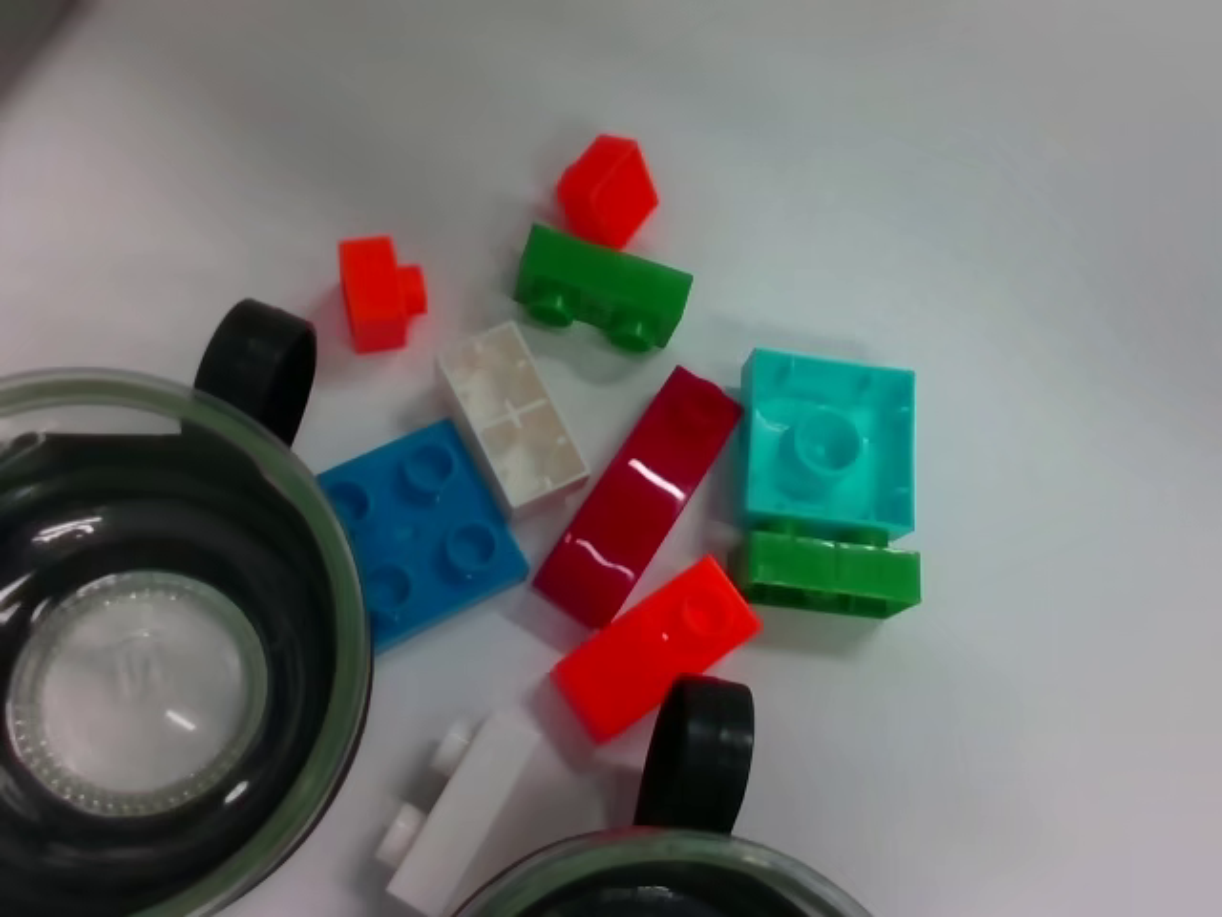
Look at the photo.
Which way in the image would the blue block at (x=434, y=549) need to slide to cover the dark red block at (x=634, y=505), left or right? Right.
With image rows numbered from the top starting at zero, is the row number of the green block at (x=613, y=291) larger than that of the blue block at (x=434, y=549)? No.
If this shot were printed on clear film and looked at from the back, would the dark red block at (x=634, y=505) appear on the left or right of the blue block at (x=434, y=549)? Left.
